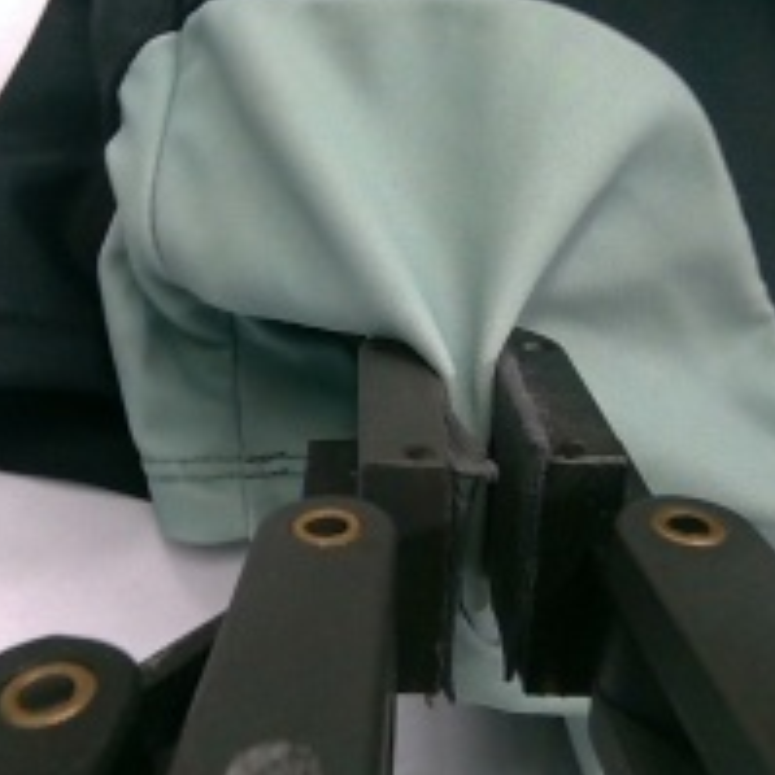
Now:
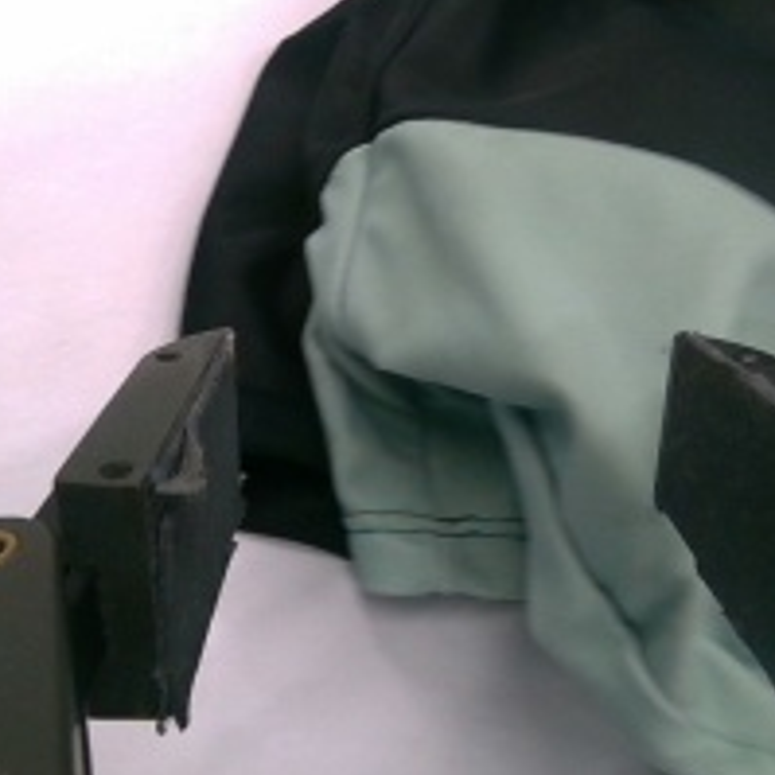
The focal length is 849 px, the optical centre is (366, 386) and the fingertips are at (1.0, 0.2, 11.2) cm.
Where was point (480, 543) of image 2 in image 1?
[288, 482]
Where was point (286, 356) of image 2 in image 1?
[72, 284]
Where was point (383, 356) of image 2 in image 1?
[204, 287]
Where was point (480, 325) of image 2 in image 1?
[309, 243]
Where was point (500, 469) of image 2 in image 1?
[310, 397]
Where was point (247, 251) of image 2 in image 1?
[26, 174]
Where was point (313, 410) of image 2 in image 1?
[105, 344]
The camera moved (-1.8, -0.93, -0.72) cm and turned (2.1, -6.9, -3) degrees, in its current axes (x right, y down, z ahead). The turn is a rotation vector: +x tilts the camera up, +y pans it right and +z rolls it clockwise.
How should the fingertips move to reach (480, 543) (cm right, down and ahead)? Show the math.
Match in image 1: (288, 482)
Lens distortion: small
Corrected for the turn = (288, 482) rotated by (-2.1, 6.9, 3) degrees = (385, 512)
Shift in x = 385 − 480 = -95 px
Pixels from centre = 385 − 366 = 19 px
Depth = (focal length × move right − pixels from centre × move ahead) ÷ shift = (849 × (-1.8) − 19 × (-0.72)) ÷ (-95) = (-1528.2 − (-13.68)) ÷ (-95) = -1514.52 ÷ (-95) = 15.9 cm
Right of the camera = (x − centre x) × depth ÷ focal length = (480 − 366) × 15.9 ÷ 849 = 2.1 cm
Down from the camera = (y − centre y) × depth ÷ focal length = (543 − 386) × 15.9 ÷ 849 = 2.9 cm
Offset = (right, down, depth) − fingertips = (2.1, 2.9, 15.9) − (1.0, 0.2, 11.2) = (1.1, 2.7, 4.7) cm
Would closing now pinch that exact spot? no
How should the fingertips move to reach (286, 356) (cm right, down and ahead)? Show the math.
Match in image 1: (72, 284)
Lens distortion: small
Corrected for the turn = (72, 284) rotated by (-2.1, 6.9, 3) degrees = (188, 306)
Shift in x = 188 − 286 = -98 px
Pixels from centre = 188 − 366 = -178 px
Depth = (focal length × move right − pixels from centre × move ahead) ÷ shift = (849 × (-1.8) − (-178) × (-0.72)) ÷ (-98) = (-1528.2 − 128.16) ÷ (-98) = -1656.36 ÷ (-98) = 16.9 cm
Right of the camera = (x − centre x) × depth ÷ focal length = (286 − 366) × 16.9 ÷ 849 = -1.6 cm
Down from the camera = (y − centre y) × depth ÷ focal length = (356 − 386) × 16.9 ÷ 849 = -0.6 cm
Offset = (right, down, depth) − fingertips = (-1.6, -0.6, 16.9) − (1.0, 0.2, 11.2) = (-2.6, -0.8, 5.7) cm
Would closing now pinch that exact spot? no
